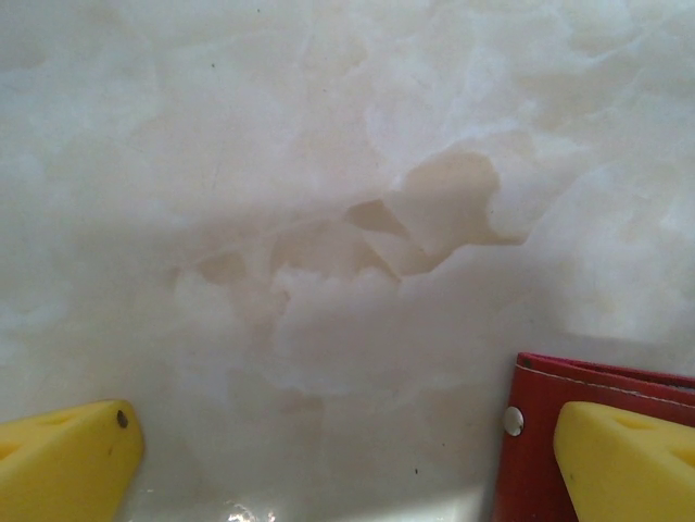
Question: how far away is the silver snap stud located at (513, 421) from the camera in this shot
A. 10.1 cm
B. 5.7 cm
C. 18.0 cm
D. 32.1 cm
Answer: A

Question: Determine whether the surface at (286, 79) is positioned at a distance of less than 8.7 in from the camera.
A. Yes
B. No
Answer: A

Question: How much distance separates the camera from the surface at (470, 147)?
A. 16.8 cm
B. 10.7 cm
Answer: B

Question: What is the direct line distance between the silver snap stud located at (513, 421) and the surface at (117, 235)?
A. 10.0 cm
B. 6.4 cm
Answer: A

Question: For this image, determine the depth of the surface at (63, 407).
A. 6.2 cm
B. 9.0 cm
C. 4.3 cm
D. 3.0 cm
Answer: B

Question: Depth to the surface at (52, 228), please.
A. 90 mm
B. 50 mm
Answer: A

